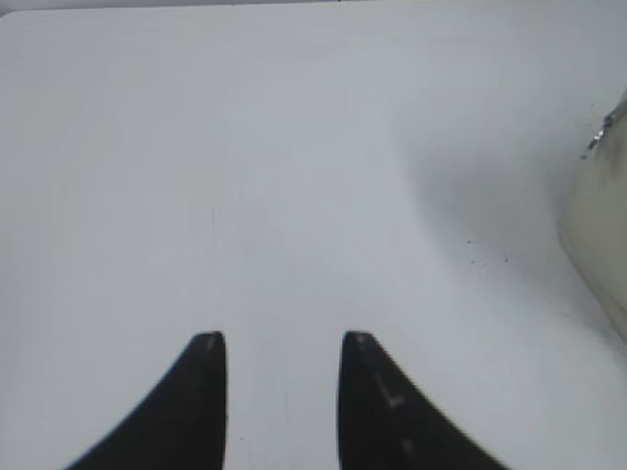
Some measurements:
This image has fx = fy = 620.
The lateral correction needed for the bag located at (625, 210) is to the right.
Looking down the gripper's axis, the fingertips are behind the bag located at (625, 210) by 25.2 cm.
